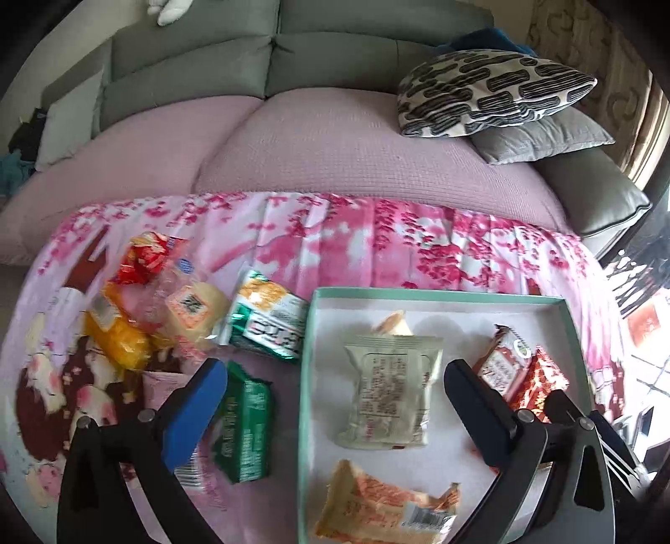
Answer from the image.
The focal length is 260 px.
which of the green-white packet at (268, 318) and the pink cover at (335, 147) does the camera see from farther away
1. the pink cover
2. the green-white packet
1. the pink cover
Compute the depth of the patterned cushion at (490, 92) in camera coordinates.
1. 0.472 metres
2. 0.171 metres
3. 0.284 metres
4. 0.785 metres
3. 0.284 metres
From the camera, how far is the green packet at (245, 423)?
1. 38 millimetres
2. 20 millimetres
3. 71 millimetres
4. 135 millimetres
4. 135 millimetres
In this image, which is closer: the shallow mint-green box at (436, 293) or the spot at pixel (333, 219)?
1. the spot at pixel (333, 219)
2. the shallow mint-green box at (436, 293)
2. the shallow mint-green box at (436, 293)
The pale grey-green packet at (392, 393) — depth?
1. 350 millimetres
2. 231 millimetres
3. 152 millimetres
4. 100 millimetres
3. 152 millimetres
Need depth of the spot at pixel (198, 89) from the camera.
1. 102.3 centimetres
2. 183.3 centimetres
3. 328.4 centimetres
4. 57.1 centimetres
4. 57.1 centimetres
